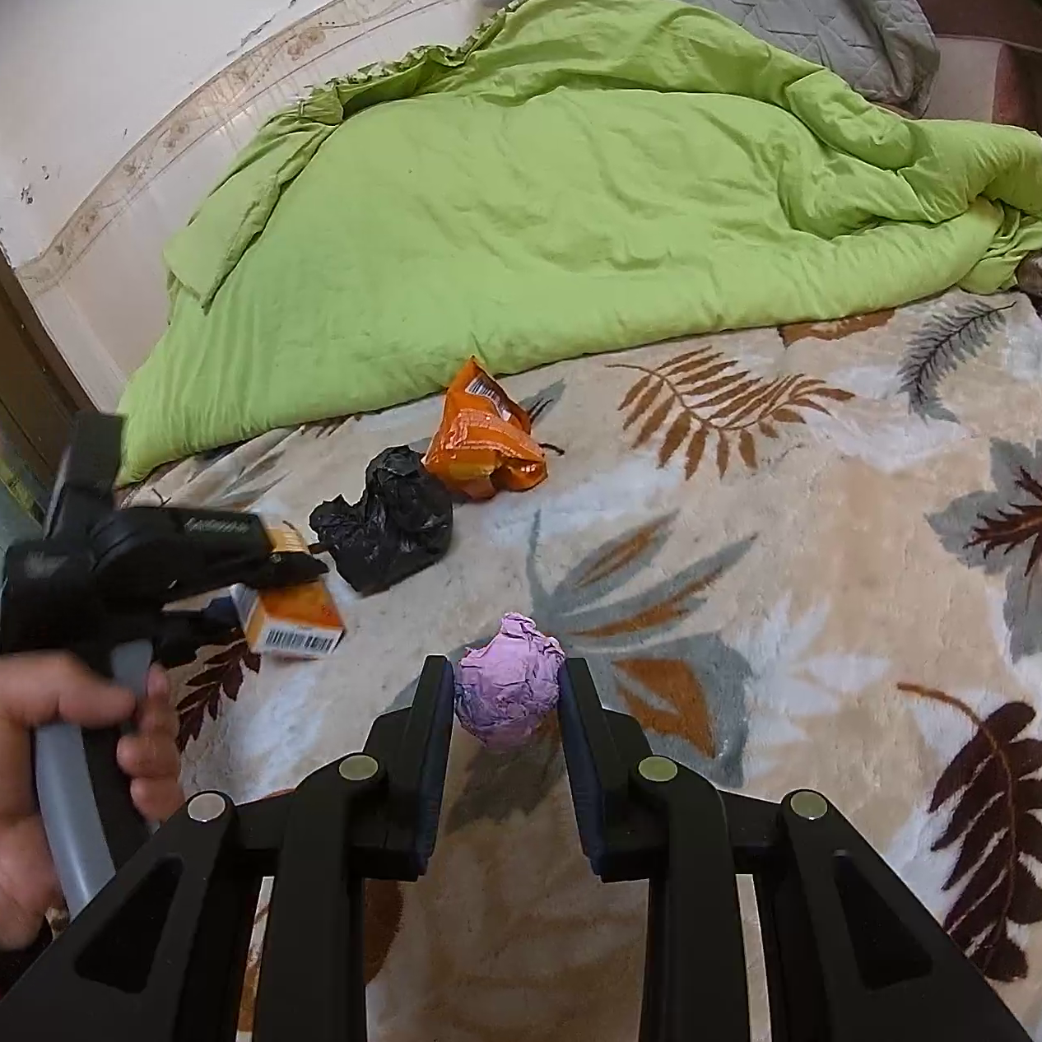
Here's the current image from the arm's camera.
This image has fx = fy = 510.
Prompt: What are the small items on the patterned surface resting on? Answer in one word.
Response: Blanket

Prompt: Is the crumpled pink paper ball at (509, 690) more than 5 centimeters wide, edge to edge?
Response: no

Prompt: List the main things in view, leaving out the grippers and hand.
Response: green duvet, patterned blanket, orange wrapper, crumpled black plastic, orange and white box, pink paper ball

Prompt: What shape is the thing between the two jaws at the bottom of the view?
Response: It's roughly round, like a ball.

